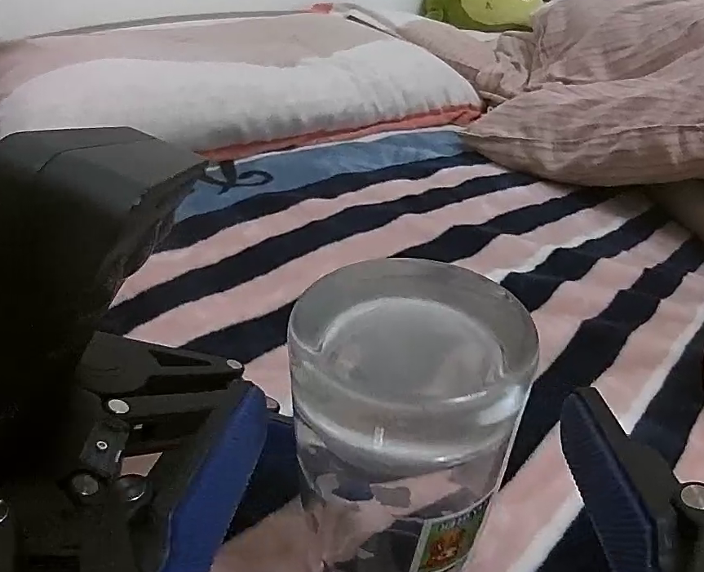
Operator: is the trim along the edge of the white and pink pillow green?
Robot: No, the trim on that pillow is orange-red.
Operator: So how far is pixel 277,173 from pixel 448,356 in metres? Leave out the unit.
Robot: 0.392
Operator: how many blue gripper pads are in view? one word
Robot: Two
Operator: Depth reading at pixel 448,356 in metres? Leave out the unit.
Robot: 0.105
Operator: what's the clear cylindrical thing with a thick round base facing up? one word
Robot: Glass
